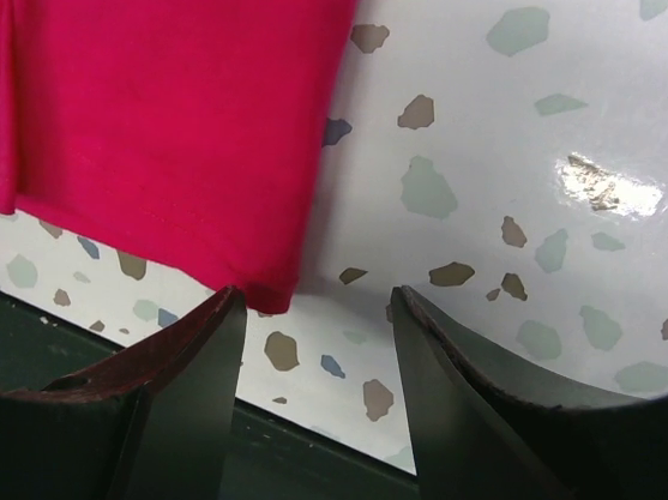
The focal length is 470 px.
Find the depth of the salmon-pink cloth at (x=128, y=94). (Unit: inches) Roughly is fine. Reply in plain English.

The depth is 6 inches.

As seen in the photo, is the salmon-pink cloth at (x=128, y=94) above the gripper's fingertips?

Yes.

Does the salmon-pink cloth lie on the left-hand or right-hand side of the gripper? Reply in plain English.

From what I can see, left.

